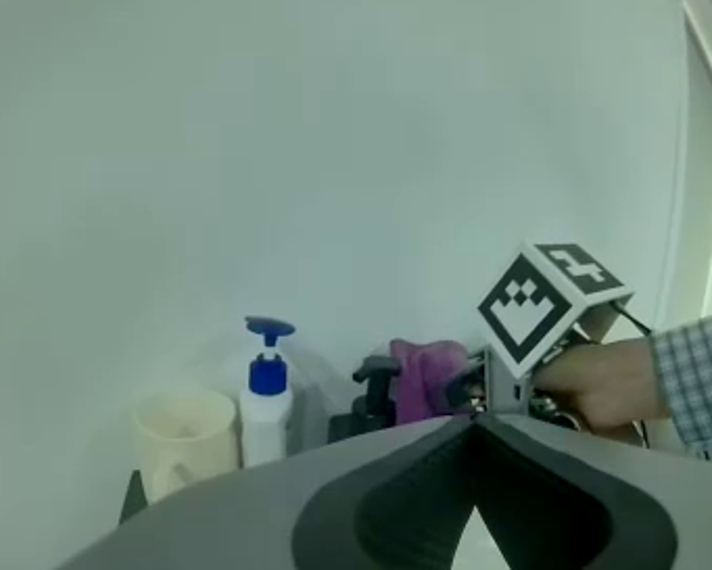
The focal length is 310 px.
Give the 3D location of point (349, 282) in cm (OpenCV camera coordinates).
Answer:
(-0.7, -0.2, 33.7)

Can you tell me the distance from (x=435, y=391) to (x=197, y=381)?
231 mm

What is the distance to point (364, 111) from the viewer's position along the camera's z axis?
30.3cm

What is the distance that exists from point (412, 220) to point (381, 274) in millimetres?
70

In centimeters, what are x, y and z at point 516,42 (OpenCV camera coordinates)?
(20.5, -34.9, 33.1)

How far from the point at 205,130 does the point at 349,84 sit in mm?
145

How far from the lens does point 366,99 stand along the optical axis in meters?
0.300

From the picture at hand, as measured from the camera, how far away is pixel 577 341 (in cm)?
17.9

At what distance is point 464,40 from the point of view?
312mm

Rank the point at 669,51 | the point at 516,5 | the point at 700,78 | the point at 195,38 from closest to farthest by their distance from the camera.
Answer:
1. the point at 195,38
2. the point at 516,5
3. the point at 669,51
4. the point at 700,78

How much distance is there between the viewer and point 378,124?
0.310 meters

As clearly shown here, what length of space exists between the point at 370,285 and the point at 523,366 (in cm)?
19.9

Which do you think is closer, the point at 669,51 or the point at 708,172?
the point at 669,51

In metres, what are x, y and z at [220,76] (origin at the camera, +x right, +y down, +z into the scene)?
(-0.134, -0.182, 0.259)

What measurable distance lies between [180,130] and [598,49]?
0.681 meters

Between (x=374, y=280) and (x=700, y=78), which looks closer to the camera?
(x=374, y=280)

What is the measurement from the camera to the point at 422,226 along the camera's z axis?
348mm

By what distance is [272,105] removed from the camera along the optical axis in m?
0.279

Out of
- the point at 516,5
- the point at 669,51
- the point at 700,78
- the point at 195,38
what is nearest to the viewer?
the point at 195,38

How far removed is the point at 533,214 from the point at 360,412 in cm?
35.3

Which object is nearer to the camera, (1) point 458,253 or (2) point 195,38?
(2) point 195,38

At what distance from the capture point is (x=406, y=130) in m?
0.319

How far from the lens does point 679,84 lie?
50.0 cm
